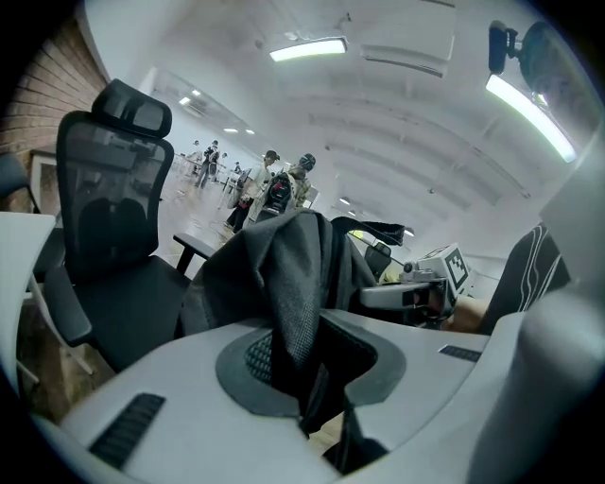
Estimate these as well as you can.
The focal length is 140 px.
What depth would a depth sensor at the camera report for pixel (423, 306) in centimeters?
About 15.3 cm
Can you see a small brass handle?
No
